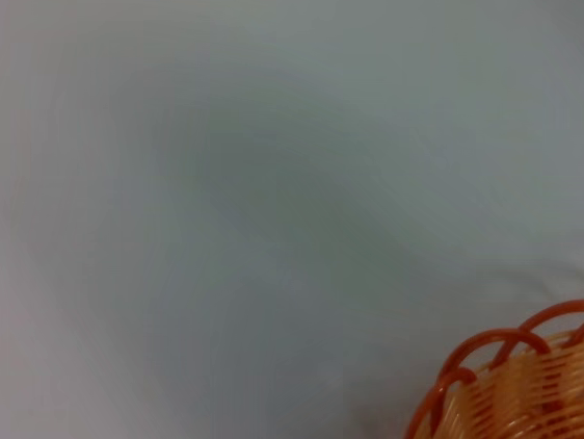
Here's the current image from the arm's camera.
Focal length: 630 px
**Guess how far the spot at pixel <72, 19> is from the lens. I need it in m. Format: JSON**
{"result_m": 0.316}

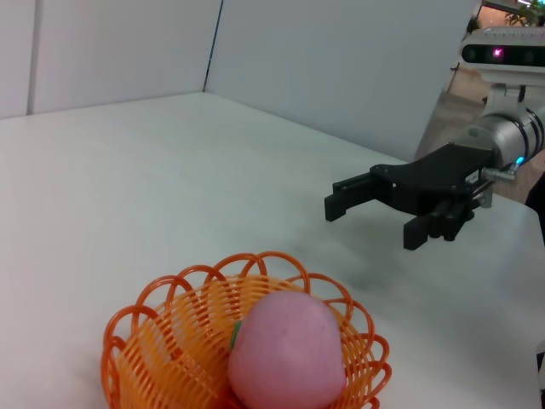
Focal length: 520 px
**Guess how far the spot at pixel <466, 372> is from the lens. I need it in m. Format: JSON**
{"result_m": 0.136}

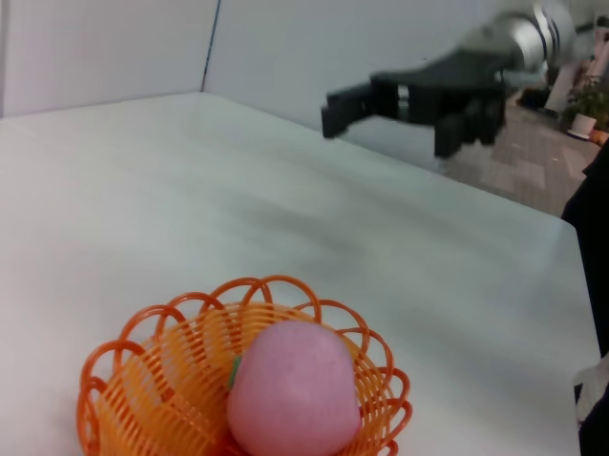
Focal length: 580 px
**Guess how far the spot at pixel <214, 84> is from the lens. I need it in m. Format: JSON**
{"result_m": 0.334}

